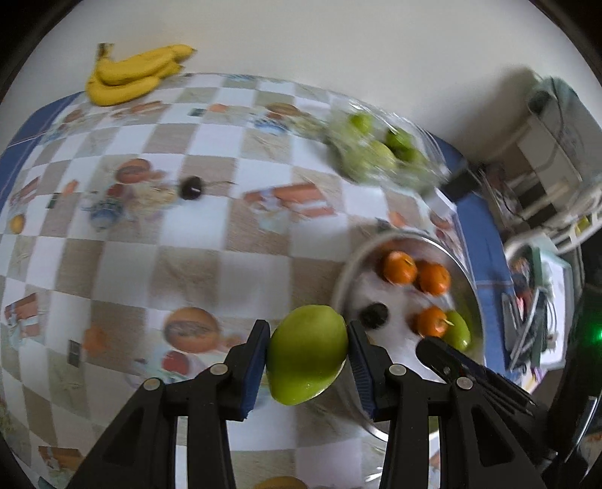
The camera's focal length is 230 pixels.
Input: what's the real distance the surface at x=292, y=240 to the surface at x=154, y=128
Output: Approximately 25.7 centimeters.
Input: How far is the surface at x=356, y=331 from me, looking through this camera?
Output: Approximately 10.7 centimeters.
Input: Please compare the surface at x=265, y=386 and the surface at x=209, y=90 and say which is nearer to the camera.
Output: The surface at x=265, y=386.
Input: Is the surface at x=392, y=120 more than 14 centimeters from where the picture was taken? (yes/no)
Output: Yes.
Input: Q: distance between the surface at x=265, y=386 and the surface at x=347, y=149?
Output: Approximately 27.6 centimeters.
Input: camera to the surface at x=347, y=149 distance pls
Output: Approximately 26.1 centimeters.
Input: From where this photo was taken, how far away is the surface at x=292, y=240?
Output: Approximately 23.3 centimeters.
